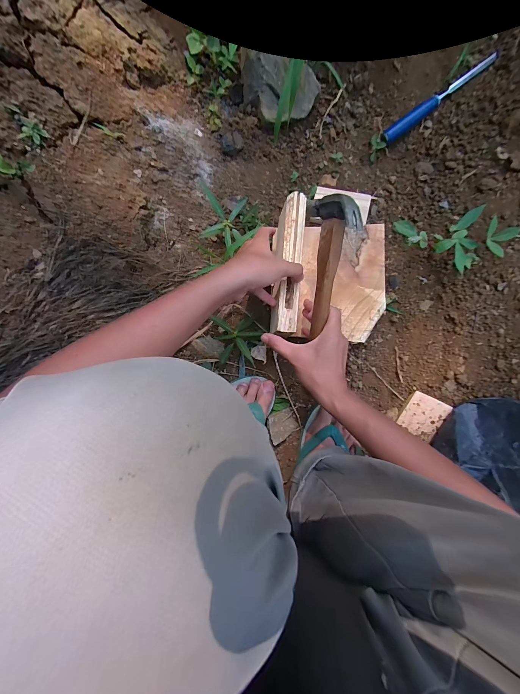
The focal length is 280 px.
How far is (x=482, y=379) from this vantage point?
0.488m

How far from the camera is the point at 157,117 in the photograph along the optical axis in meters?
0.485

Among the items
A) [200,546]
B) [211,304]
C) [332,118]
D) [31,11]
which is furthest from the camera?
[332,118]

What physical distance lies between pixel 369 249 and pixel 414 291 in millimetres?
108

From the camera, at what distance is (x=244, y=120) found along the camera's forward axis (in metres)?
0.530

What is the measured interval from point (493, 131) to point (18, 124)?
0.752 meters

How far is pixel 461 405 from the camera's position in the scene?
1.642 feet

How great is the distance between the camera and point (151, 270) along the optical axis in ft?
1.601

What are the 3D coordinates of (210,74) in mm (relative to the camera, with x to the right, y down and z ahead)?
(-91, -507, 528)

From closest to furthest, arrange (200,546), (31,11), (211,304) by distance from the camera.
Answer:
(200,546) < (211,304) < (31,11)

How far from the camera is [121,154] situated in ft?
1.506

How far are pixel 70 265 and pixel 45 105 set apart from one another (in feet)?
0.789

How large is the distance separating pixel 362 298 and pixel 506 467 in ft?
1.100

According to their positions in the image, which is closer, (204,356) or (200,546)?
(200,546)

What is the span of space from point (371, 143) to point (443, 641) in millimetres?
666

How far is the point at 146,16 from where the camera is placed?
1.604 feet

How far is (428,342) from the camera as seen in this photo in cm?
50.0

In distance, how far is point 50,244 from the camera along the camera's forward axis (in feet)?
1.399

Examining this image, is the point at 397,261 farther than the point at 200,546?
Yes

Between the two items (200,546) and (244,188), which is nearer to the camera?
(200,546)

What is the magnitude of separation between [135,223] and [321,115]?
40.9 cm

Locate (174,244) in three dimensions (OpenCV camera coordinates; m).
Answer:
(-0.152, -0.183, 0.506)

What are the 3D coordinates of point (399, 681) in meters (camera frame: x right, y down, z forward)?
(0.063, 0.152, 0.128)
